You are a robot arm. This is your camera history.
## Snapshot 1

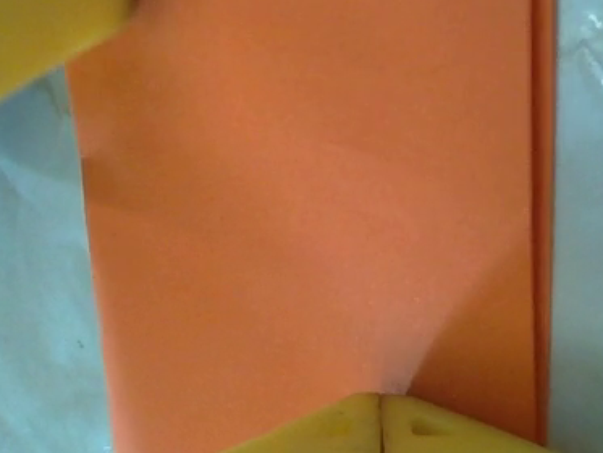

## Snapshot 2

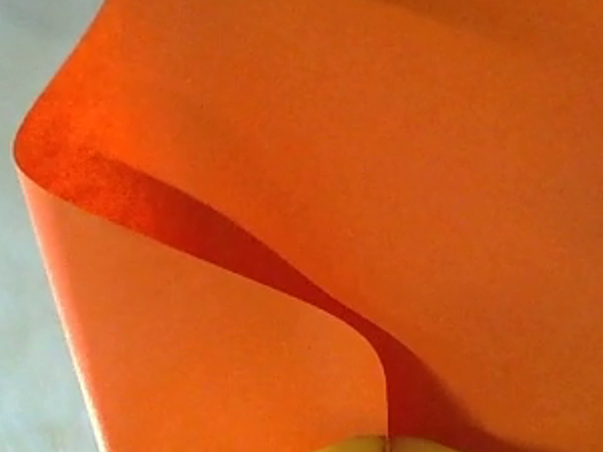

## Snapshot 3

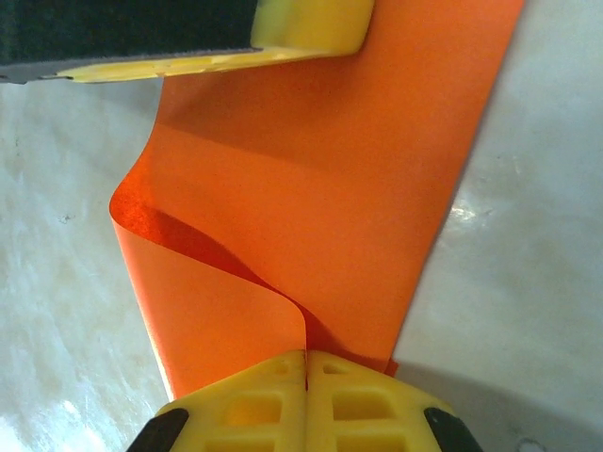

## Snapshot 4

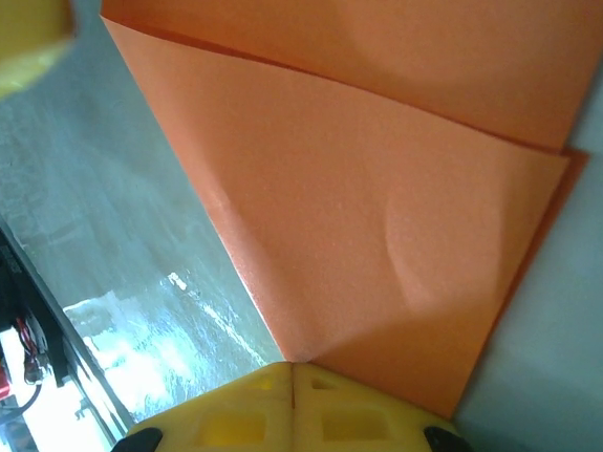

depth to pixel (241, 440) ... 72 mm
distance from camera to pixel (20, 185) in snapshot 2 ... 145 mm
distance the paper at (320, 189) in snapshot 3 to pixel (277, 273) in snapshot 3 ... 25 mm
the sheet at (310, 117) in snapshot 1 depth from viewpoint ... 89 mm
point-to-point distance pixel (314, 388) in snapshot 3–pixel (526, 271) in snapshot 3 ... 46 mm
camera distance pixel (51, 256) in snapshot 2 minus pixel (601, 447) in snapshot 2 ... 53 mm
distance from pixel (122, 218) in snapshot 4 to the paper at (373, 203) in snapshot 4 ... 110 mm
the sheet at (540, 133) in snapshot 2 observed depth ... 87 mm
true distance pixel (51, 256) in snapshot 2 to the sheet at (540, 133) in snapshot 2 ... 87 mm
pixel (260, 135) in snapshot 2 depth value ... 109 mm
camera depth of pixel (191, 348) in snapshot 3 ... 117 mm
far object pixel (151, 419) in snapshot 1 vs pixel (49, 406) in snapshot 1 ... Pixel (49, 406) in snapshot 1
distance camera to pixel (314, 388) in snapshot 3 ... 70 mm
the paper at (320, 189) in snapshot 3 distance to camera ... 92 mm
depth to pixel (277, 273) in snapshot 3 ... 99 mm
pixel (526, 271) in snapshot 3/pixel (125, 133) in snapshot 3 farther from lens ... Pixel (125, 133) in snapshot 3
